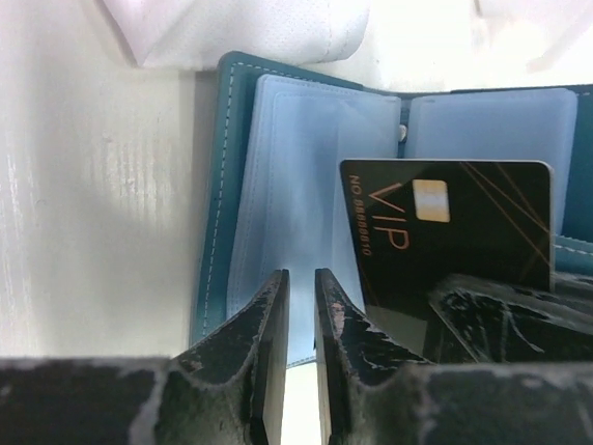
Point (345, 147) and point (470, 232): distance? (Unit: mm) 58 millimeters.
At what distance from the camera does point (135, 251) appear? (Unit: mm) 128 millimeters.
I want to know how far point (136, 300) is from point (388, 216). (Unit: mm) 76 millimeters.
